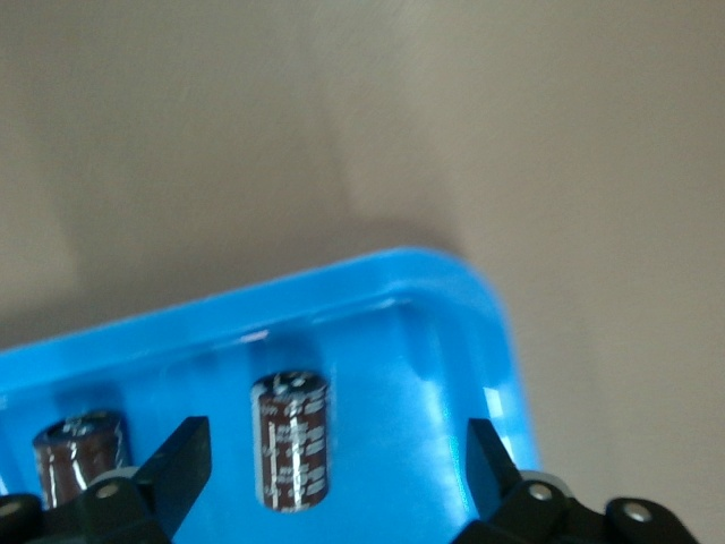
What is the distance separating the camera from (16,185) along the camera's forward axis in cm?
17.8

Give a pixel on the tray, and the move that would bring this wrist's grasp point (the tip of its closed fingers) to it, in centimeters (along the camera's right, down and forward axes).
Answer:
(375, 273), offset (1.3, -6.3, -1.6)

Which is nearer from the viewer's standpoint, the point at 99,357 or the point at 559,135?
the point at 99,357

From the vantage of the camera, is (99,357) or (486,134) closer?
(99,357)

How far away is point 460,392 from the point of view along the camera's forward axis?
178mm

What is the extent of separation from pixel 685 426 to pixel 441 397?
111 millimetres

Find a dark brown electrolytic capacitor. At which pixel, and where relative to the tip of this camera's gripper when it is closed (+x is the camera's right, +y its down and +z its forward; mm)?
(289, 441), offset (-17, -3, -7)

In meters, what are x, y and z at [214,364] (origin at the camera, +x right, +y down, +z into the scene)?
(-0.064, 0.037, 0.184)

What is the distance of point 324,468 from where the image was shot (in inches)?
6.51

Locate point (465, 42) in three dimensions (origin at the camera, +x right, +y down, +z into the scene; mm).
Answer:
(39, -92, 170)

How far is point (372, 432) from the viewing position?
189 millimetres

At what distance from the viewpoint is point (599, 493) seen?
0.197 meters

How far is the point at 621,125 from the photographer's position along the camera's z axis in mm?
175

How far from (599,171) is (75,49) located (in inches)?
8.43

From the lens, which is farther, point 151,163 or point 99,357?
point 151,163

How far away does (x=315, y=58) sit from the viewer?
171 millimetres

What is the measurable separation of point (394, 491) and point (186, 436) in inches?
4.00

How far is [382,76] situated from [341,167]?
0.039 meters

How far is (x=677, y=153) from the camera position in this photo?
177mm
